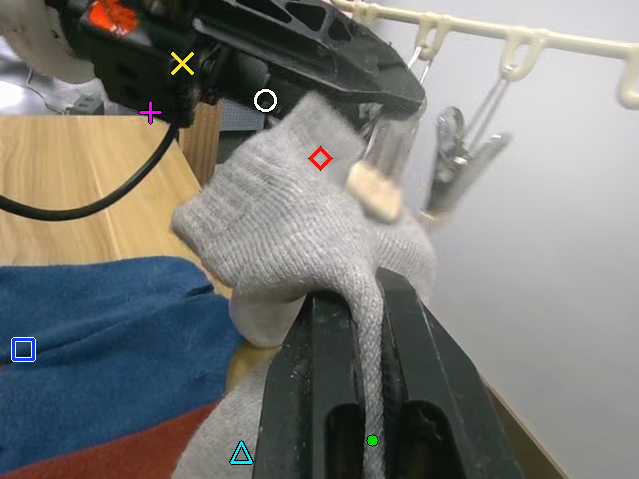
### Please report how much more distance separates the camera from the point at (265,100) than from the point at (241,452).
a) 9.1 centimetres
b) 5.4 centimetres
b

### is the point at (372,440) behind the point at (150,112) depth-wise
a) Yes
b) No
b

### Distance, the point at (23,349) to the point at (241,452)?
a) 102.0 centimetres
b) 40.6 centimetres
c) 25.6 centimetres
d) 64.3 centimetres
c

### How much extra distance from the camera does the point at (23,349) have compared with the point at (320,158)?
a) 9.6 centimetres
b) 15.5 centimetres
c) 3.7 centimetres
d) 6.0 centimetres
b

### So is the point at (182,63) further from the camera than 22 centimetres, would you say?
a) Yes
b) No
b

